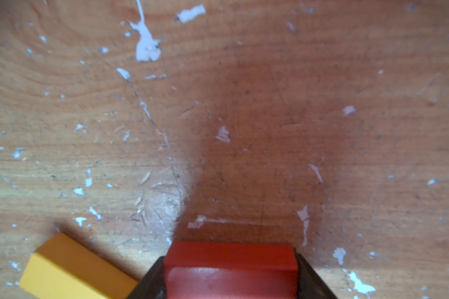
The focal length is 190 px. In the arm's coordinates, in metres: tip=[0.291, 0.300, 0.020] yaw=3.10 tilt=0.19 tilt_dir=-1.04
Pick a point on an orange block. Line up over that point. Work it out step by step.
Orange block: pixel (74, 276)
Spot straight below the gripper: (231, 266)
Gap right in the image ≈ -0.079 m
Gap up in the image ≈ -0.005 m
Image right, in the arm's axes = (cos(yaw), sin(yaw)) = (cos(3.10), sin(3.10)) = (-0.999, 0.042)
Image up, in the arm's axes = (-sin(yaw), cos(yaw)) = (-0.042, -0.999)
Move = gap right × image right + gap up × image up = -0.079 × (-0.999, 0.042) + (-0.005) × (-0.042, -0.999) = (0.079, 0.002) m
Target = tip + move = (0.291, 0.300) + (0.079, 0.002) = (0.370, 0.302) m
Length of the move = √(0.079² + 0.002²) = 0.079 m
Already lined up (within 0.02 m)? 0.079 ≥ 0.02, so no
